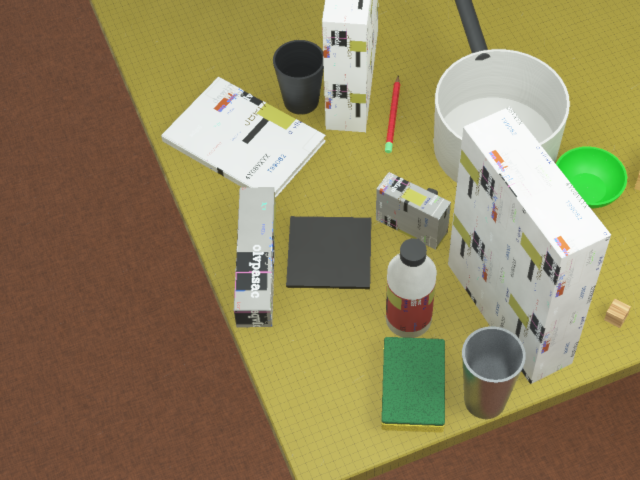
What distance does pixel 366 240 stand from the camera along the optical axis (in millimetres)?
1601

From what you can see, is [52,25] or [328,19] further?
[52,25]

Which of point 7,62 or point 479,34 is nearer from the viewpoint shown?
point 479,34

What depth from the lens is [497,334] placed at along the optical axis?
4.622 feet

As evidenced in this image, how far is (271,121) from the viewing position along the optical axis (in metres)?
1.702

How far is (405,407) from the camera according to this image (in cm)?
145.0

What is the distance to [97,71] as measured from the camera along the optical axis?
2.727 m

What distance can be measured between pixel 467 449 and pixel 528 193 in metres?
1.009

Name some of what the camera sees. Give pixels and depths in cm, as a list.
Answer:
- cube (617, 313): 151.5 cm

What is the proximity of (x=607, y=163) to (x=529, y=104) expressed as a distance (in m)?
0.142

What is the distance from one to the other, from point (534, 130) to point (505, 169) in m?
0.392

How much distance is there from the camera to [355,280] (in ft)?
5.146

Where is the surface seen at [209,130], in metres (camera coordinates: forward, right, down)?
(1.696, -0.149, -0.147)

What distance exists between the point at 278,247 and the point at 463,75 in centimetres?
34.0

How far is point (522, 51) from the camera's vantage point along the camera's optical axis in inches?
69.96

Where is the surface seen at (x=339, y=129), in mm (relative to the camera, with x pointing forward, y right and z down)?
(1705, 26, -149)

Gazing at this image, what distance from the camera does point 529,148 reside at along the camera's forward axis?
4.378 feet

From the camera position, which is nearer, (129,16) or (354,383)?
(354,383)
